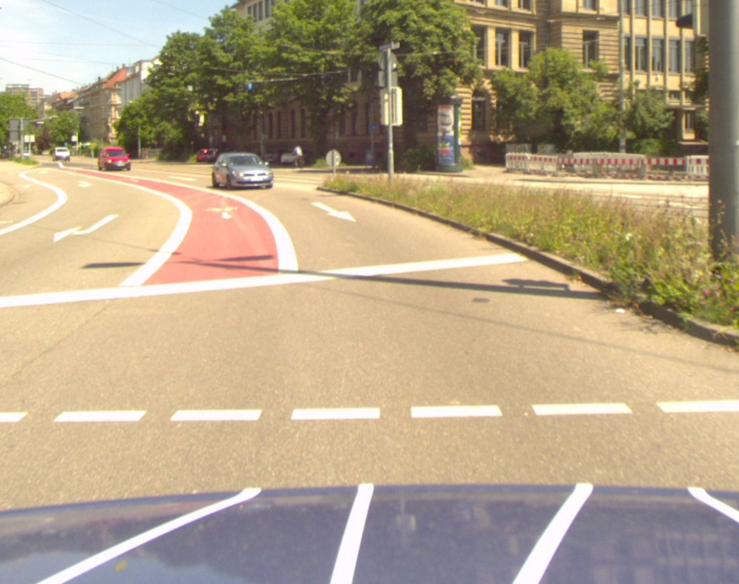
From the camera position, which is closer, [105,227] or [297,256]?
[297,256]

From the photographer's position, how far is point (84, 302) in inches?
302

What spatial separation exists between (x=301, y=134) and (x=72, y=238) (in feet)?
175

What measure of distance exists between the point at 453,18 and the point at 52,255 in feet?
98.3

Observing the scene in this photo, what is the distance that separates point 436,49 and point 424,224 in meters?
23.9

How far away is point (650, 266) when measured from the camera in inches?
221

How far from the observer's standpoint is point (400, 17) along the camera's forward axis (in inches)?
1363

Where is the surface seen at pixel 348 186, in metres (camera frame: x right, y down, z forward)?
(-0.67, -3.48, 20.90)

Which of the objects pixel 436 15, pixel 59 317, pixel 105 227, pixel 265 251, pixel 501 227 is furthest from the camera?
pixel 436 15

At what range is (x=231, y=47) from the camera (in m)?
59.3

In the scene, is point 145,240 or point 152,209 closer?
point 145,240

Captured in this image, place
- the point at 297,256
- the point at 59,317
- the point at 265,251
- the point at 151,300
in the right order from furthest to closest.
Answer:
1. the point at 265,251
2. the point at 297,256
3. the point at 151,300
4. the point at 59,317

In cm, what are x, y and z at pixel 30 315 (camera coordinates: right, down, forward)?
(-368, 22, 716)

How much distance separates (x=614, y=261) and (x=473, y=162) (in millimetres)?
38895

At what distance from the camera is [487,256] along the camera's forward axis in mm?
9561

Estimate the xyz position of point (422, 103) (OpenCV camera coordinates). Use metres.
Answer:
(3.28, -11.50, 38.32)

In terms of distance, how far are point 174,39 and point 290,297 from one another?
75036 mm

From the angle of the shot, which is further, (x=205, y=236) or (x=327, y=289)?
(x=205, y=236)

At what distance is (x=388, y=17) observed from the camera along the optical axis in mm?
34518

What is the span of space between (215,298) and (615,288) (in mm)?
4376

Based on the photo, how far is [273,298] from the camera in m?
7.59

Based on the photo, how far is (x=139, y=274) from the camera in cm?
917

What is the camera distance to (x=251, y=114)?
61581 millimetres
